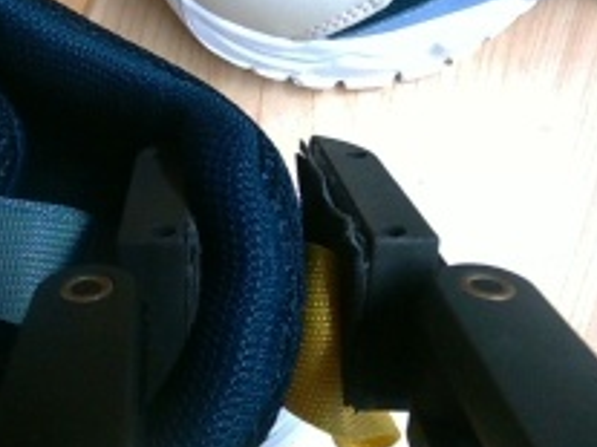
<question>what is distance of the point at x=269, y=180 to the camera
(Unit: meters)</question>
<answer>Roughly 0.092 meters.</answer>
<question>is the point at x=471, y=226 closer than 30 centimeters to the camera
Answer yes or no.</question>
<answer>Yes</answer>
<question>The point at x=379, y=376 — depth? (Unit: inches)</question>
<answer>Around 3.5 inches.</answer>
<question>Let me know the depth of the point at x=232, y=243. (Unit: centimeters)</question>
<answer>The point at x=232, y=243 sits about 8.6 centimeters away.</answer>
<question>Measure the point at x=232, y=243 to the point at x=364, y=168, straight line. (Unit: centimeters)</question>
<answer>Close to 2.9 centimeters.</answer>
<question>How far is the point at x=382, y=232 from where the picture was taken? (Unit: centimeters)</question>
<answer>8.5 centimeters from the camera.</answer>
